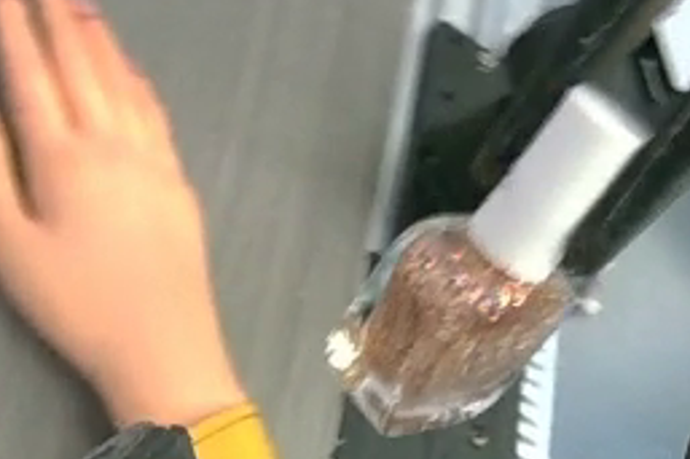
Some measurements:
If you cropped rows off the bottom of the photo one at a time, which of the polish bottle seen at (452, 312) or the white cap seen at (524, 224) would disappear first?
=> the polish bottle
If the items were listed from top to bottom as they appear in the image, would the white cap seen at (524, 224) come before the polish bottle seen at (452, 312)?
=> yes
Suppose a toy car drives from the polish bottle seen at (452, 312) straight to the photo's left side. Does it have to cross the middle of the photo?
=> yes
